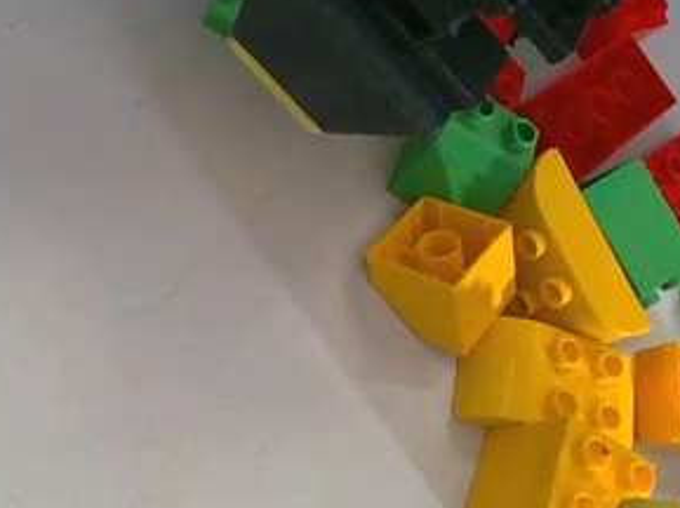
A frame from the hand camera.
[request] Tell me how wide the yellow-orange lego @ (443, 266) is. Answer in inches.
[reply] 1.6
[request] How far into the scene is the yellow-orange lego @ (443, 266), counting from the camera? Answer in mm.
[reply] 270
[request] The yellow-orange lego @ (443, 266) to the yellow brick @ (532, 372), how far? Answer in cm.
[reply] 4.3
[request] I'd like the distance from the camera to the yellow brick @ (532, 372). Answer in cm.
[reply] 27.6
